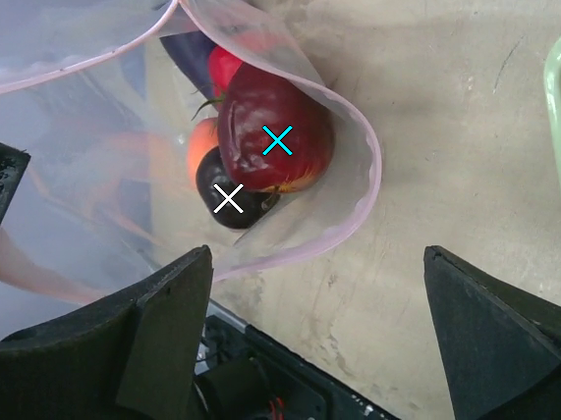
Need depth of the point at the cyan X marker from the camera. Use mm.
230
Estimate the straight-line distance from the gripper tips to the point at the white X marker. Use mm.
159
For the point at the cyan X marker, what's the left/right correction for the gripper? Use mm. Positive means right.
-23
